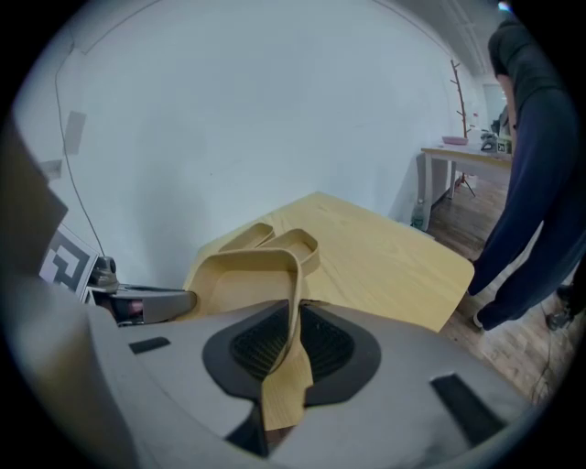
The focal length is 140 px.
Does the point at (370,220) lie beyond 0.55 m of the camera?
No

From the camera's point of view, is the point at (390,220) or the point at (343,210) farther away?
The point at (343,210)

Is the point at (349,302) less than 0.1 m away from where the picture was taken?
No

What's the range from the camera to the point at (326,339)? In meters, please.
0.068 m

What's the straight distance from the point at (231,120) over to the point at (390,220)? In meters, please.
0.607 m

